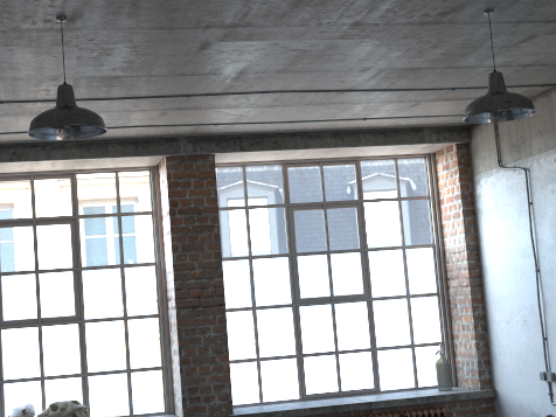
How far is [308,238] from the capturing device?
12.5 meters

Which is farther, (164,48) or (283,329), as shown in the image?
(283,329)

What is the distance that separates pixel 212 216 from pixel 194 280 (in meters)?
0.74

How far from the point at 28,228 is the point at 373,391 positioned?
451 centimetres

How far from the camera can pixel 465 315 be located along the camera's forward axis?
12295 millimetres

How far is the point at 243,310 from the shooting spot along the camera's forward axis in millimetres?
12232

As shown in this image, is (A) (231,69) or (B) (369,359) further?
(B) (369,359)

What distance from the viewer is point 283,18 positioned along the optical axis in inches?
276

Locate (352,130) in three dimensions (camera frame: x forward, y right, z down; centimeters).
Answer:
(1188, 85, -90)

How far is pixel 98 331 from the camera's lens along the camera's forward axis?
1185cm

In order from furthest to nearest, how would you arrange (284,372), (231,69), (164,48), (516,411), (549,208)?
(284,372) → (516,411) → (549,208) → (231,69) → (164,48)

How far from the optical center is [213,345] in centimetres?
1135

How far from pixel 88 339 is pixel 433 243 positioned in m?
4.36

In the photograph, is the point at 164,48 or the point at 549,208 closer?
the point at 164,48

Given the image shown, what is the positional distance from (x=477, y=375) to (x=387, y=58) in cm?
498

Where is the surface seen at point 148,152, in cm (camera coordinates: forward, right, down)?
(1133, -142, -62)

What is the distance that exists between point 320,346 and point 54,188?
3.65 m

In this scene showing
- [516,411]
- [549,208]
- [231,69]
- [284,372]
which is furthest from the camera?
[284,372]

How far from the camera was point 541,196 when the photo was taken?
419 inches

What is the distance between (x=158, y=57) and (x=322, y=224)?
5167 mm

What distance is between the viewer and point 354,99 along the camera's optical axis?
33.1 ft

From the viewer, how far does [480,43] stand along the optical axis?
27.0 feet

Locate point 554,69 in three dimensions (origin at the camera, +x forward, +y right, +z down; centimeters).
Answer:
(943, 250, -126)
